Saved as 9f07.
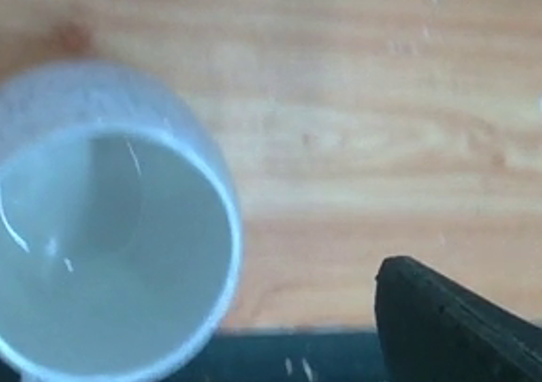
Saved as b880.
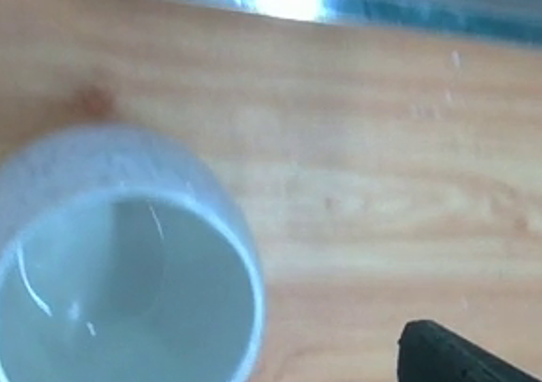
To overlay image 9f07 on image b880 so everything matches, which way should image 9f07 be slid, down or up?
Down
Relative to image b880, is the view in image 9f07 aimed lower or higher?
Lower
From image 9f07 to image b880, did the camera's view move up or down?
Up
